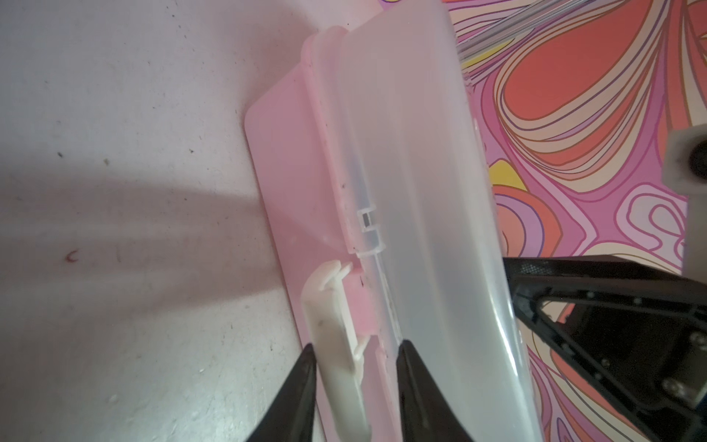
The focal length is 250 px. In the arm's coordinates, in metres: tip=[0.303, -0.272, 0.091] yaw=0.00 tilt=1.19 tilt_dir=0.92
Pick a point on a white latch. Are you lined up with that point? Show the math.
White latch: at (332, 318)
Going straight down, the gripper lands at: (230, 348)
Error right in the picture ~ -0.016 m, ignoring height (the point only appears right of the landing spot because of the viewpoint)
Error up in the picture ~ 0.014 m
Picture right, in the arm's axes = (cos(yaw), sin(yaw)) = (cos(0.00), sin(0.00)) = (1.000, 0.000)
Picture up, in the arm's axes = (-sin(yaw), cos(yaw)) = (0.000, 1.000)
Move = error right * picture right + error up * picture up = -0.016 * (1.000, 0.000) + 0.014 * (0.000, 1.000) = (-0.016, 0.014) m
Target = tip + move = (0.303, -0.272) + (-0.016, 0.014) = (0.287, -0.258) m
Distance to move = sqrt((-0.016)**2 + 0.014**2) = 0.021 m
Lined up (within 0.02 m)? 0.021 >= 0.02, so no
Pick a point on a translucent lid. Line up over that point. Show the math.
Translucent lid: at (413, 192)
Going straight down, the gripper lands at: (230, 348)
Error right in the picture ~ 0.012 m
Error up in the picture ~ 0.065 m
Picture right, in the arm's axes = (cos(yaw), sin(yaw)) = (cos(0.00), sin(0.00)) = (1.000, 0.000)
Picture up, in the arm's axes = (-sin(yaw), cos(yaw)) = (0.000, 1.000)
Move = error right * picture right + error up * picture up = 0.012 * (1.000, 0.000) + 0.065 * (0.000, 1.000) = (0.012, 0.065) m
Target = tip + move = (0.303, -0.272) + (0.012, 0.065) = (0.315, -0.207) m
Distance to move = sqrt(0.012**2 + 0.065**2) = 0.066 m
Already lined up (within 0.02 m)? 0.066 >= 0.02, so no
